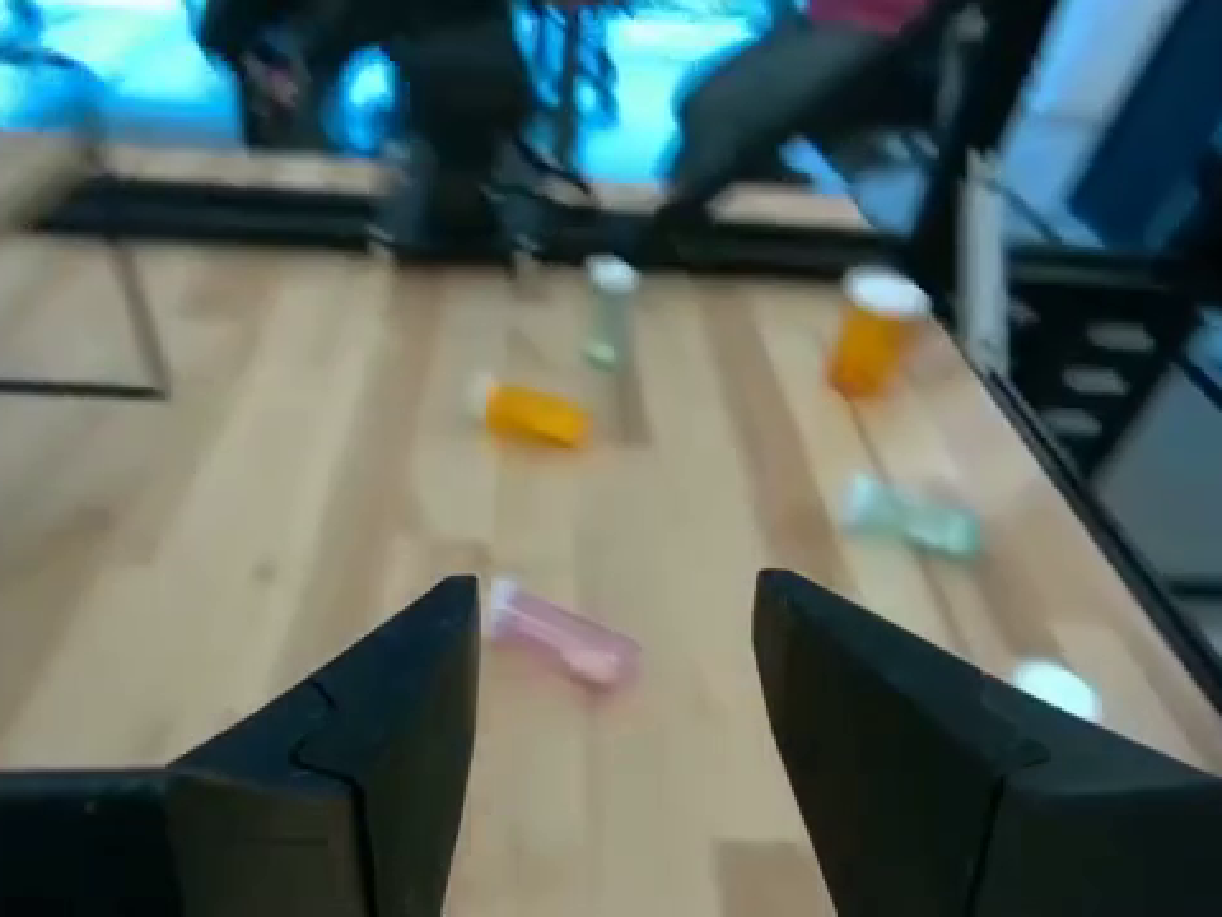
**Question:** please estimate depth for the orange bottle at <884, 314>
Answer in a sentence.
**Answer:** The distance between the camera and the orange bottle at <884, 314> comes out to 0.493m.

**Question:** Looking at the orange bottle at <884, 314>, how wide is it? Answer in a sentence.
**Answer:** The estimated width of the orange bottle at <884, 314> is 0.042m.

**Question:** Give the true size of the orange bottle at <884, 314> along its longest axis. Answer in a sentence.
**Answer:** The physical length of the orange bottle at <884, 314> comes to roughly 0.075m.

**Question:** Using depth, how far is the pink bottle at <579, 645> from the orange bottle at <884, 314>? Answer in a sentence.
**Answer:** The segment joining the pink bottle at <579, 645> and the orange bottle at <884, 314> has a length of 0.287m.

**Question:** How far is the pink bottle at <579, 645> from me, looking through this camera? Answer in a sentence.
**Answer:** Looking through the camera, the pink bottle at <579, 645> is about 0.358m away.

